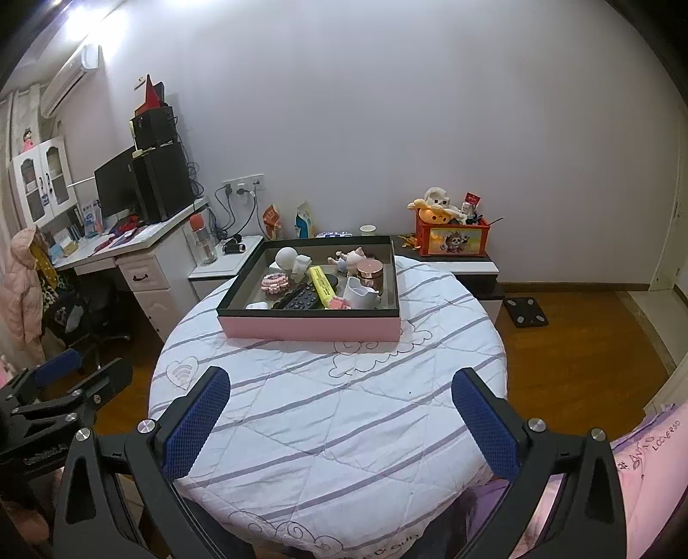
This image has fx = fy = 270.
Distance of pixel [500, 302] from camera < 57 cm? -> No
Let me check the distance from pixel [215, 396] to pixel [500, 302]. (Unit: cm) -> Approx. 129.8 cm
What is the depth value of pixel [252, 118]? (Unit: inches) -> Approx. 41.5 in
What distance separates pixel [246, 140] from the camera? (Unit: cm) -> Approx. 112.7 cm
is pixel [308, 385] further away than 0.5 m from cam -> No
